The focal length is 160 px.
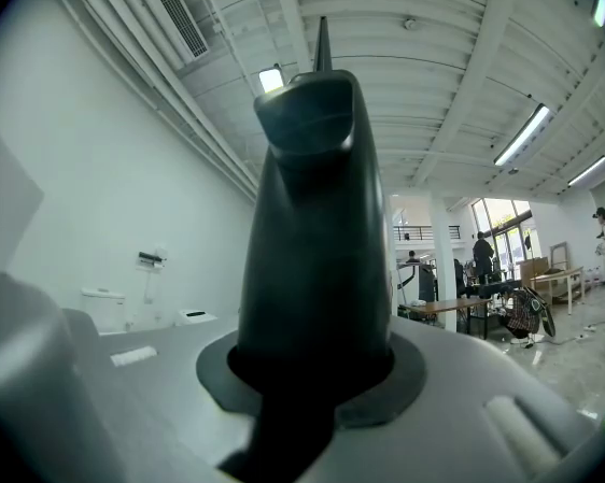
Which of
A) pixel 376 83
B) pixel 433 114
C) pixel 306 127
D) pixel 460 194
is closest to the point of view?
pixel 306 127

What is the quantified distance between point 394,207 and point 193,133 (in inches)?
153.35

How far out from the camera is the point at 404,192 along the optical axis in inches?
98.31

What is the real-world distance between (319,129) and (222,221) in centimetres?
270.6

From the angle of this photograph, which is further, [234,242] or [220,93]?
[234,242]

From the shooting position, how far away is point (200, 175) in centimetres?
193.2

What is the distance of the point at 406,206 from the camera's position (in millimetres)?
3158

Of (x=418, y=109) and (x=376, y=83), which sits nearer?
(x=376, y=83)

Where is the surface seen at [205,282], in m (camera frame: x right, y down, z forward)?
(-1.342, 0.582, 2.063)

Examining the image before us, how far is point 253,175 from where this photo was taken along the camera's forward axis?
8.014 feet

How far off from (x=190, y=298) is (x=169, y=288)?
0.330 meters

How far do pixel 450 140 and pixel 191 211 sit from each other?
341.6 centimetres

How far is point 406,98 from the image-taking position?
1141 millimetres

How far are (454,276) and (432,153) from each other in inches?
75.93

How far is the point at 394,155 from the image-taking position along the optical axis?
2042mm

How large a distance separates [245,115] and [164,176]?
1195 millimetres

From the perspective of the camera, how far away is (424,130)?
1476 millimetres

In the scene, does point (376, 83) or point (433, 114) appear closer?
point (376, 83)

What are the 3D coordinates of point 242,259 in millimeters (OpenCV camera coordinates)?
(-1120, 352, 2972)

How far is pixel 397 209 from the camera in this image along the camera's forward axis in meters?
3.302

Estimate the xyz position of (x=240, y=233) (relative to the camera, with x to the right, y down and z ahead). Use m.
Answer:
(-1.148, -0.128, 2.918)

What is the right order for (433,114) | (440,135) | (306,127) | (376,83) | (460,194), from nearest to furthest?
(306,127) < (376,83) < (433,114) < (440,135) < (460,194)

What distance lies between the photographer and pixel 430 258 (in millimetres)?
3047
